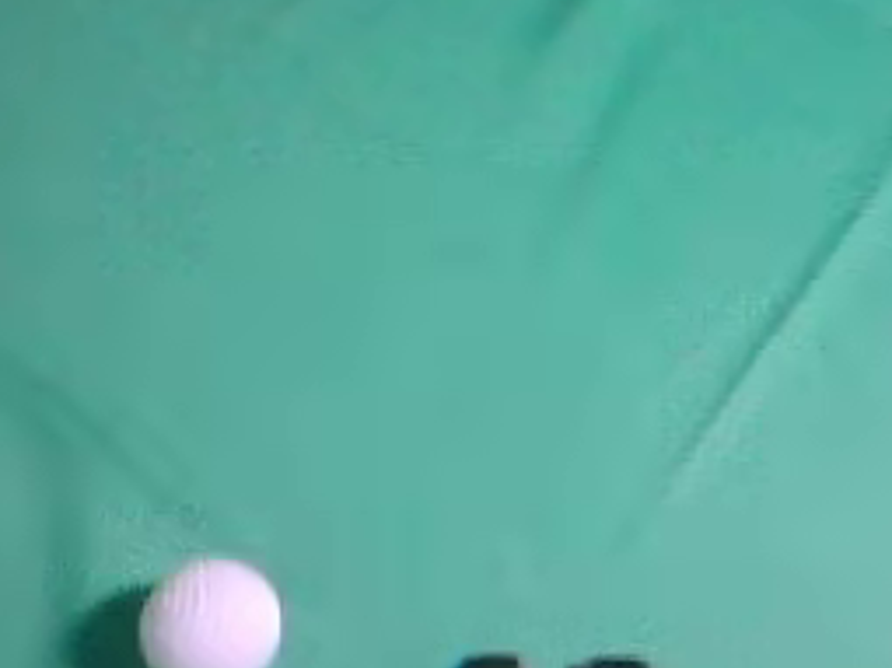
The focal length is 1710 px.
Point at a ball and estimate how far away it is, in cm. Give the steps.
Location: (215, 627)
Edges: (141, 629), (281, 629)
Span in the image = 281 − 141 = 140 px
Physical span ≈ 4.0 cm
Depth = focal length × physical span ÷ span in the image = 1710 × 4.0 ÷ 140 = 48.9 cm
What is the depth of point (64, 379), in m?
0.57
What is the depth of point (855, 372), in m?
0.60
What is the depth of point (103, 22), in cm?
64.9
